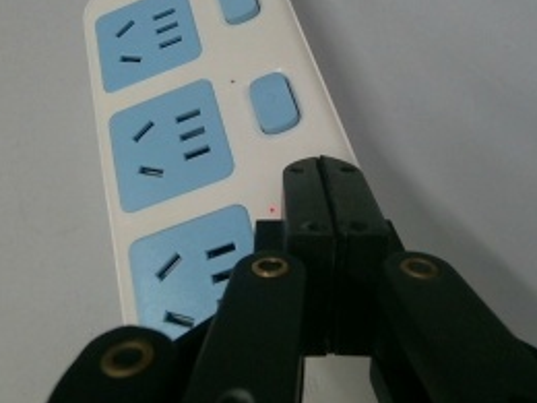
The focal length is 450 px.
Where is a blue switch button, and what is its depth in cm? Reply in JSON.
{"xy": [273, 104], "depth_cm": 12.4}
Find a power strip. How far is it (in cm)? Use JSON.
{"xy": [213, 104], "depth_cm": 13.0}
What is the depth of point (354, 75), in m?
0.159
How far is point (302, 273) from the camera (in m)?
0.070
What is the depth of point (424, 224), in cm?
13.3
